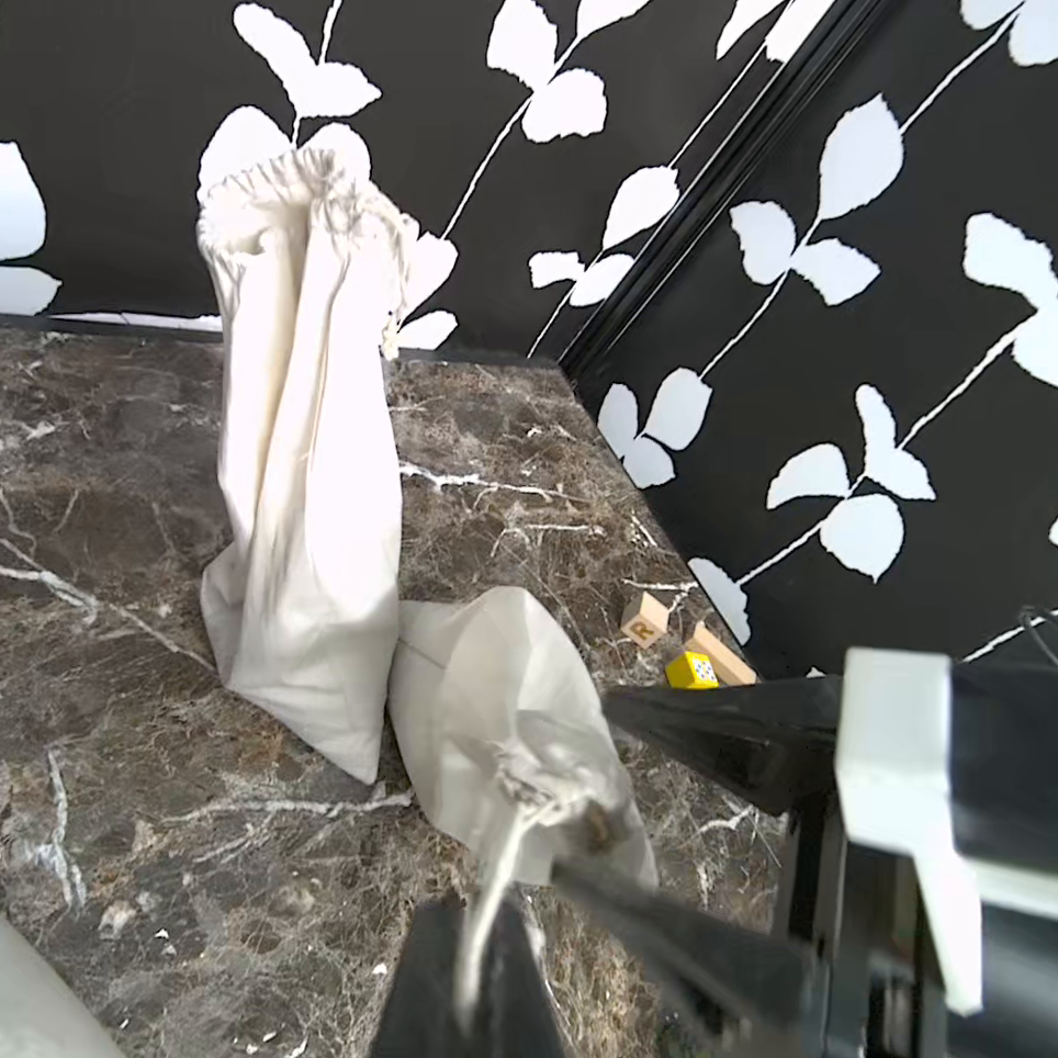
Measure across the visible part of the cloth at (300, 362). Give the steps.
Real size ≈ 27.4 cm
Edge pixels: (282, 720), (312, 150)
Apparent size = √((312 − 282)² + (720 − 150)²) = 571 px
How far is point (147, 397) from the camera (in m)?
0.546
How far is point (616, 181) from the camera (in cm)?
76.1
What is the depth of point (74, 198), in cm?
51.1
